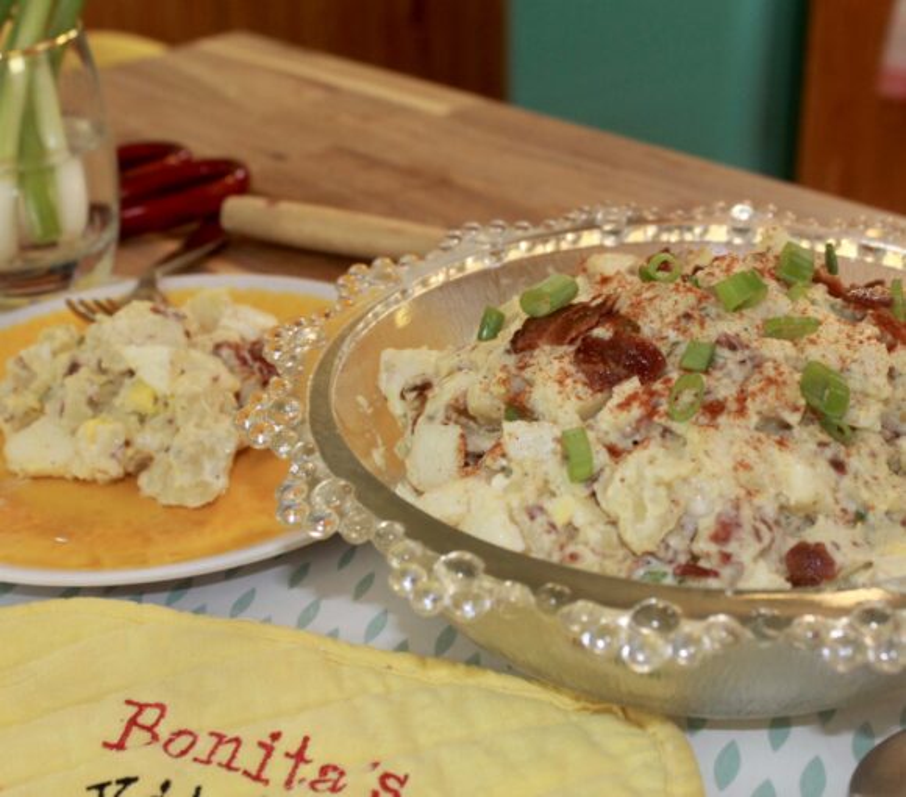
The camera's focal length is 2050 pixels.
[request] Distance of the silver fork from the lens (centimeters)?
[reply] I'd say 104.4 centimetres.
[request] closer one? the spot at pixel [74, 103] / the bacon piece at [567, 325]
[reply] The bacon piece at [567, 325] is closest.
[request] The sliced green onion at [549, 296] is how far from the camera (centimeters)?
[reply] Its depth is about 82.6 centimetres.
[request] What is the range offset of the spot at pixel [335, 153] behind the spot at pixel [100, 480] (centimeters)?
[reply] The spot at pixel [335, 153] is farther by 37.6 centimetres.
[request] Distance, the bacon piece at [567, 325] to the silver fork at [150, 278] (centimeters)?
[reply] 30.6 centimetres
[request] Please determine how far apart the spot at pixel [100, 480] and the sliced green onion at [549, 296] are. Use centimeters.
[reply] approx 22.1 centimetres
